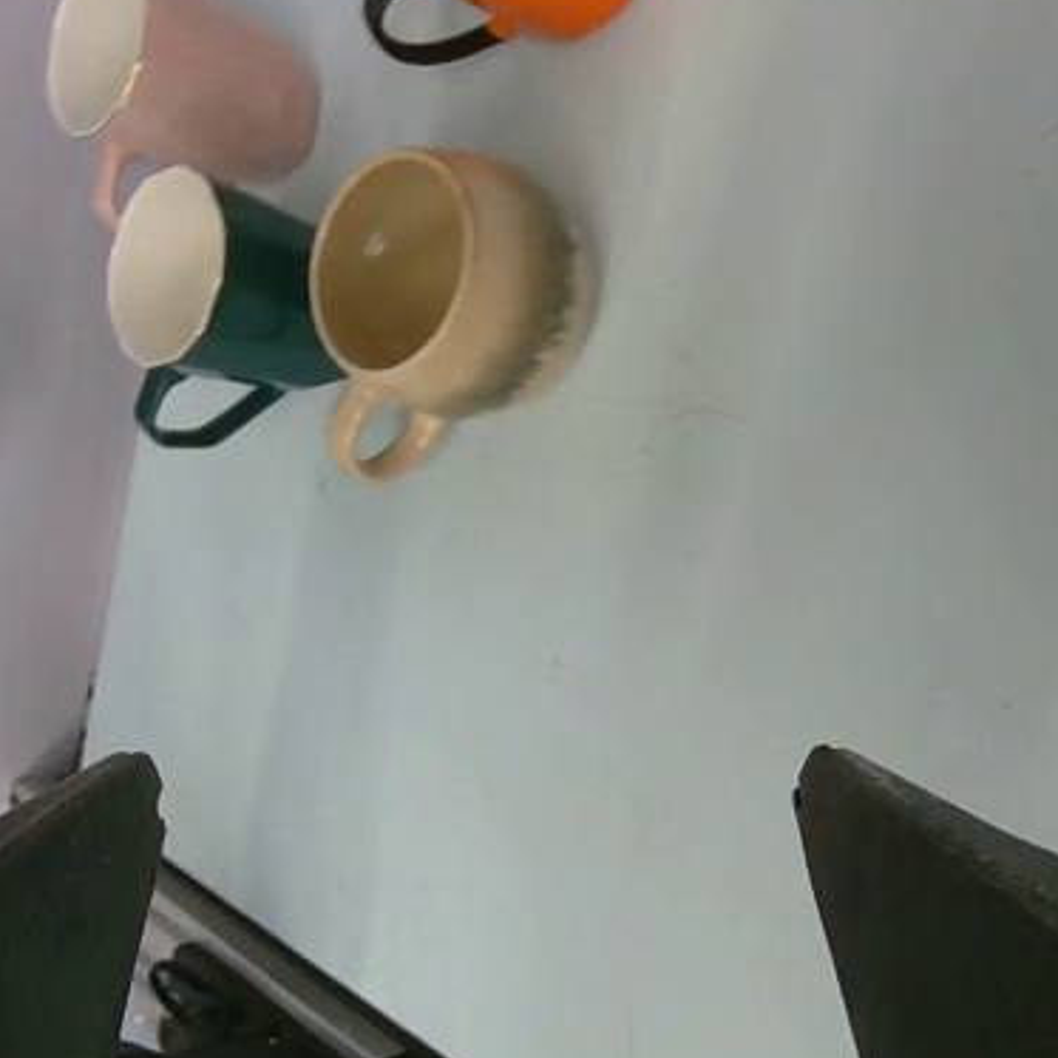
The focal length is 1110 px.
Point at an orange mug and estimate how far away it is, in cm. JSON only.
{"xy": [560, 1], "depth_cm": 43.4}
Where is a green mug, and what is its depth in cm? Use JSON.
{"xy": [205, 259], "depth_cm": 46.5}
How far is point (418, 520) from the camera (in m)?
0.523
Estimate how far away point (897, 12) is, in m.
0.380
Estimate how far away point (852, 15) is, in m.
0.390
